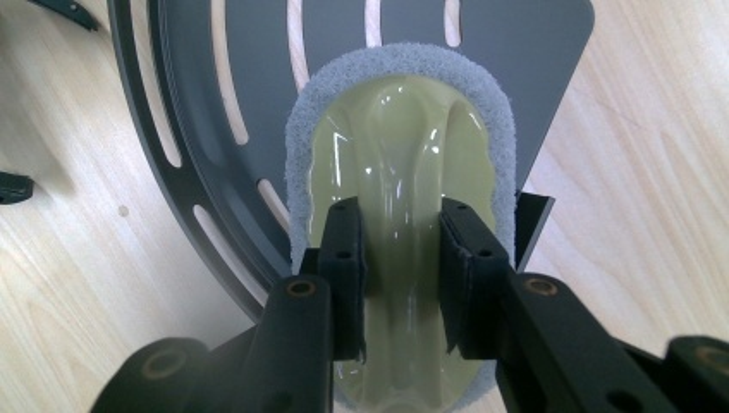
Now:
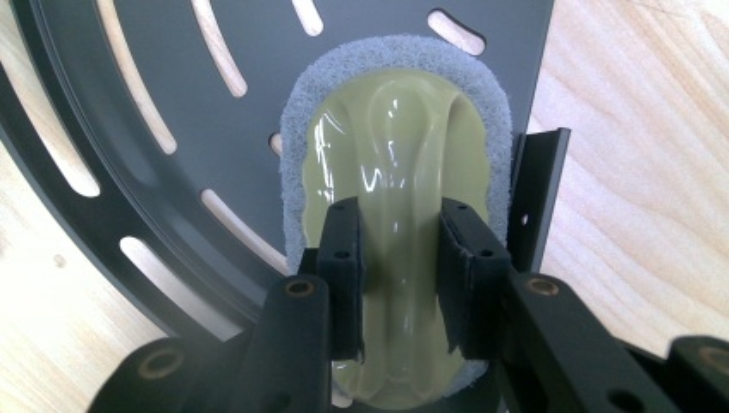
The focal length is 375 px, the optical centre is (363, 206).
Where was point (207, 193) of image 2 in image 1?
[263, 182]
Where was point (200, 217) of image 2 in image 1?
[253, 200]
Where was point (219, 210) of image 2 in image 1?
[271, 200]
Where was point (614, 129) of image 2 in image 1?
[586, 201]
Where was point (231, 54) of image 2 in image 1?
[309, 78]
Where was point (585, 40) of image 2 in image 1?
[578, 131]
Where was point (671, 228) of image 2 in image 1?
[612, 283]
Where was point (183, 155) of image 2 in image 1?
[250, 147]
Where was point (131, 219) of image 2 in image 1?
[200, 191]
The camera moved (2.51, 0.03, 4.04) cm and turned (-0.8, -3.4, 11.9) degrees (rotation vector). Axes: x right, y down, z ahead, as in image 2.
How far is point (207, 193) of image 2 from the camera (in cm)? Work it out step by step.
In image 1: (263, 182)
Lens distortion: small
With the camera's turn undone = (263, 182) rotated by (0.8, 3.4, -11.9) degrees = (283, 196)
Shift in x = 283 - 207 = 76 px
Pixels from centre = 283 - 363 = -80 px
Depth = (focal length * move right - pixels from centre * move ahead) / shift = (375 * 2.51 - (-80) * 4.04) / 76 = (941.25 - (-323.2)) / 76 = 1264.45 / 76 = 16.6 cm
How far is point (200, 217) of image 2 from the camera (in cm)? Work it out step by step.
In image 1: (253, 200)
Lens distortion: small
With the camera's turn undone = (253, 200) rotated by (0.8, 3.4, -11.9) degrees = (277, 215)
Shift in x = 277 - 200 = 77 px
Pixels from centre = 277 - 363 = -86 px
Depth = (focal length * move right - pixels from centre * move ahead) / shift = (375 * 2.51 - (-86) * 4.04) / 77 = (941.25 - (-347.44)) / 77 = 1288.69 / 77 = 16.7 cm
